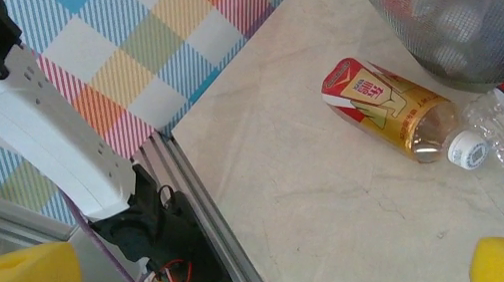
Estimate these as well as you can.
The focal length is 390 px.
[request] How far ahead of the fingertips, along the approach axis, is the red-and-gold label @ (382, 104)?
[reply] Only counting the approach direction, the red-and-gold label @ (382, 104) is forward of the fingertip plane by 27.4 centimetres.
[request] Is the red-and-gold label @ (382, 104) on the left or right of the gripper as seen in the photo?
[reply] To line up with the red-and-gold label @ (382, 104), the gripper must shift right.
